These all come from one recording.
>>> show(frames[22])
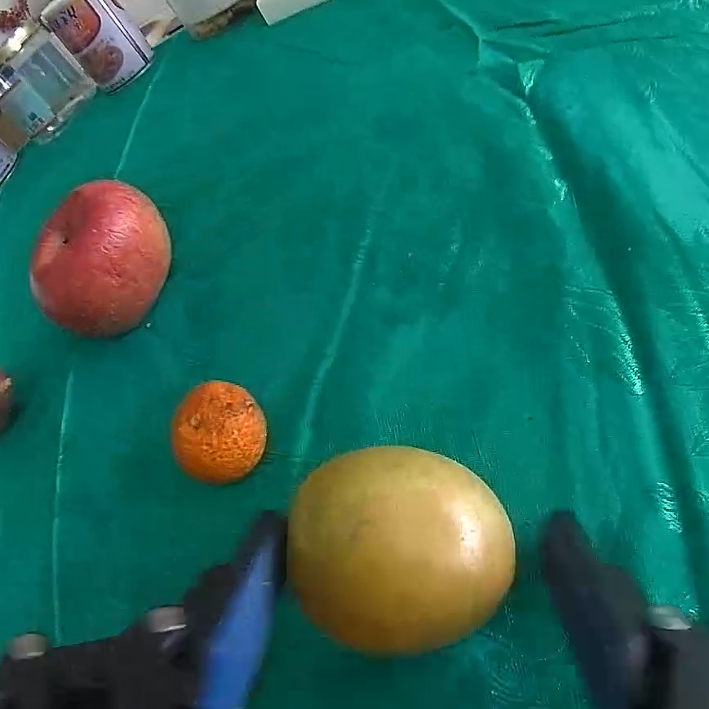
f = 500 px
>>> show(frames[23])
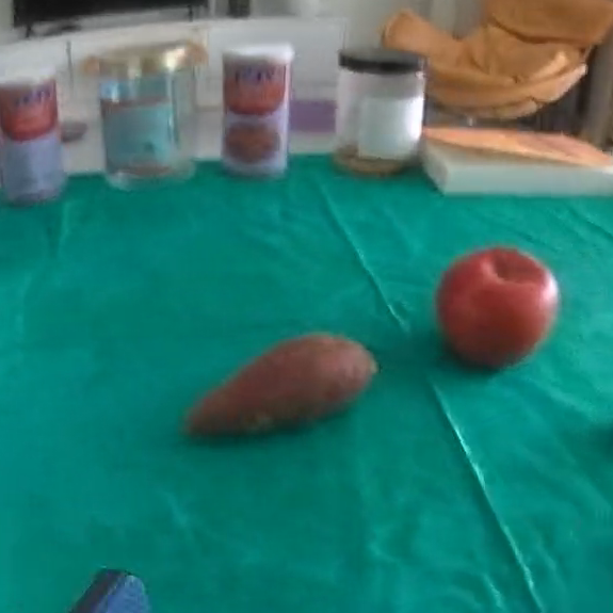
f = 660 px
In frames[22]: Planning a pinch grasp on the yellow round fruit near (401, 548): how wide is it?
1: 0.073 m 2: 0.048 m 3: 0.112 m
2
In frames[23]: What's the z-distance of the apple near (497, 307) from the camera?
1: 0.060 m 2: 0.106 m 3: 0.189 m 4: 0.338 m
4
